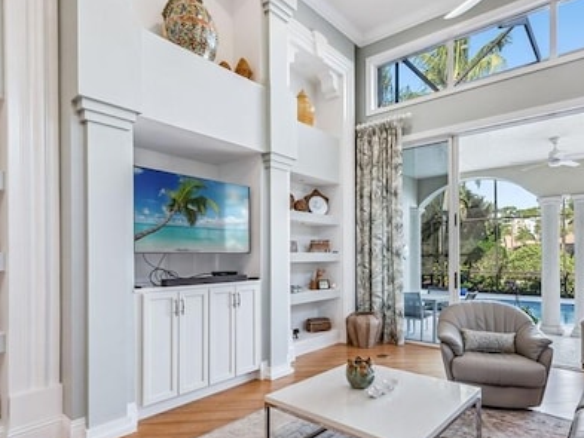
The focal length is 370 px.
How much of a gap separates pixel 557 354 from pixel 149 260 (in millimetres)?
4858

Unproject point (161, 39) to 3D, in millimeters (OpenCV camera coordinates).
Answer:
(-980, -1358, 3102)

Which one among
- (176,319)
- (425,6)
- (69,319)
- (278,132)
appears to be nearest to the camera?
(69,319)

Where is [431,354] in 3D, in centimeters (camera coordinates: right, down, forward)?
(174, 168, 428)

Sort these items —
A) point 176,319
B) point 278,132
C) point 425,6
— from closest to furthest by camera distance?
1. point 176,319
2. point 278,132
3. point 425,6

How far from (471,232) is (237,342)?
3539mm

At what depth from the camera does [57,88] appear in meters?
2.72

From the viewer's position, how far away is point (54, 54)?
2746mm

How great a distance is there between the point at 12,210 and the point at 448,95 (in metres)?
4.51

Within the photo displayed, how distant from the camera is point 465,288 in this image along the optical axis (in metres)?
4.67

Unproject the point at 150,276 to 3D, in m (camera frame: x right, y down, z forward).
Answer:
(-1.30, 0.57, 3.56)

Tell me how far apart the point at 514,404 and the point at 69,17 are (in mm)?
4173

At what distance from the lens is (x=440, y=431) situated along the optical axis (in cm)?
166

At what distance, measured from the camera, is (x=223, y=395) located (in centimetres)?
322

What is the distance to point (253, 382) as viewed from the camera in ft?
11.7

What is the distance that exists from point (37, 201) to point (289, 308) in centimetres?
235

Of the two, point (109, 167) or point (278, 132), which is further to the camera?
point (278, 132)

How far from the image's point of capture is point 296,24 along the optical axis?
466 centimetres

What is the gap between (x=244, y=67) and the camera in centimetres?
386

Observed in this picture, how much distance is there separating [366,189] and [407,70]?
5.66 ft

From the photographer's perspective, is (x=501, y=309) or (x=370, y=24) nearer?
(x=501, y=309)

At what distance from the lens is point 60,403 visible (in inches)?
98.5

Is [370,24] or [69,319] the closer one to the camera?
[69,319]
